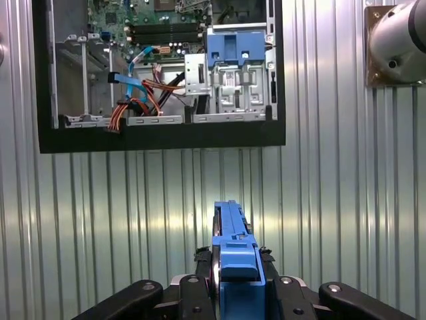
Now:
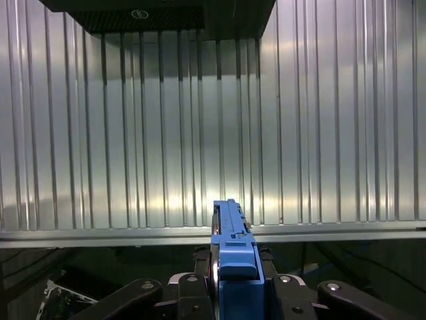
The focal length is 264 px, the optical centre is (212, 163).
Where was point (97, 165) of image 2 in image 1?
[103, 271]
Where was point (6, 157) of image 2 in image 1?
[13, 262]
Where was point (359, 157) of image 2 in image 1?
[360, 266]
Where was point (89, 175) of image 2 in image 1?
[95, 280]
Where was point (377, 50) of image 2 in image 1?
[378, 161]
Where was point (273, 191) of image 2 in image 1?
hidden
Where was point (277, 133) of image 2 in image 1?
[280, 242]
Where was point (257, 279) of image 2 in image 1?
on the gripper
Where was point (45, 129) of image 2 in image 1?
[51, 235]
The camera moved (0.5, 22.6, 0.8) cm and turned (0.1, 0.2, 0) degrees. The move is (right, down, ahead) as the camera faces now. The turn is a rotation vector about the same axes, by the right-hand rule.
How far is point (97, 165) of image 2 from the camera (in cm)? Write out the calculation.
Match in image 1: (103, 271)
Lens distortion: small
Corrected for the turn = (103, 271) rotated by (-0.1, -0.2, 0) degrees = (102, 272)
Parallax in y = 272 - 165 = 107 px
Pixels from centre = 272 - 163 = 109 px
Depth = (focal length * move down - pixels from centre * move ahead) / parallax = (264 * 22.6 - 109 * 0.8) / 107 = (5966.4 - 87.2) / 107 = 5879.2 / 107 = 54.9 cm
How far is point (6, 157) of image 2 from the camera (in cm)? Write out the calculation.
Match in image 1: (13, 262)
Lens distortion: small
Corrected for the turn = (13, 262) rotated by (-0.1, -0.2, 0) degrees = (11, 263)
Parallax in y = 263 - 157 = 106 px
Pixels from centre = 263 - 163 = 100 px
Depth = (focal length * move down - pixels from centre * move ahead) / parallax = (264 * 22.6 - 100 * 0.8) / 106 = (5966.4 - 80) / 106 = 5886.4 / 106 = 55.5 cm
